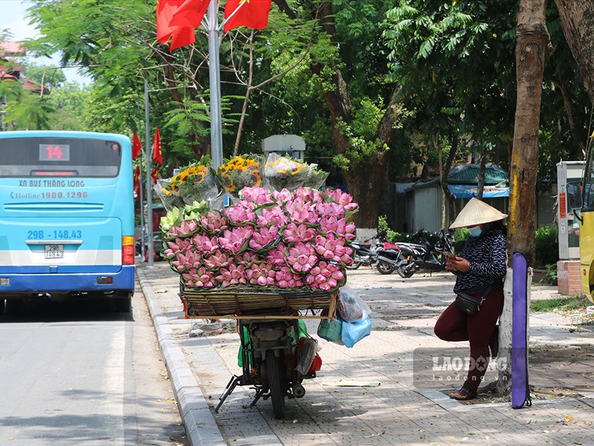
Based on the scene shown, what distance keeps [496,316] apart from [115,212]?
705 inches

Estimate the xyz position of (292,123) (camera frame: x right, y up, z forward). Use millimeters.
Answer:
(-164, 3902, 67688)

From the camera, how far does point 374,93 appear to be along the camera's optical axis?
193 feet

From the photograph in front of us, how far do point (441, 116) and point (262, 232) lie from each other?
30026mm

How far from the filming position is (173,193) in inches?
565

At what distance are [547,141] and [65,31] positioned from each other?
15052 millimetres

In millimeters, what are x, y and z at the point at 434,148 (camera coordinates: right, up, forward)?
(5362, 2884, 66924)

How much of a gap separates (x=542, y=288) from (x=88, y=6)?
40.8ft

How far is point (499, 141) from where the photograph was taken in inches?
1576

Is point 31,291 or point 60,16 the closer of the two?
point 31,291

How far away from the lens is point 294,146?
3363 centimetres

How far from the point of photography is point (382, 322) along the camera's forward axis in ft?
87.5

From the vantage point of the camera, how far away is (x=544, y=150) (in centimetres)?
4708

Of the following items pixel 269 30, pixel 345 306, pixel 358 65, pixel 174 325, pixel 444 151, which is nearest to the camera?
pixel 345 306

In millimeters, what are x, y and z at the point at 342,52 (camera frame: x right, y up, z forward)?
(1546, 5728, 57902)

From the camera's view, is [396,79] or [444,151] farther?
[444,151]

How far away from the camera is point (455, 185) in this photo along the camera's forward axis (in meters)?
70.4

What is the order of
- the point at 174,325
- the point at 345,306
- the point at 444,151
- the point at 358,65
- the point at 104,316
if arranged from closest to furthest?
1. the point at 345,306
2. the point at 174,325
3. the point at 104,316
4. the point at 358,65
5. the point at 444,151

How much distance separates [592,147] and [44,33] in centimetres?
1870

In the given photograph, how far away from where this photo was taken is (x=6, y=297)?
3084 cm

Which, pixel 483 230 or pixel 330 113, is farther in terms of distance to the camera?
pixel 330 113

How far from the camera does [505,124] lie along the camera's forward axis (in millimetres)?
36645

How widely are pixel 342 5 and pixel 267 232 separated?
136 feet
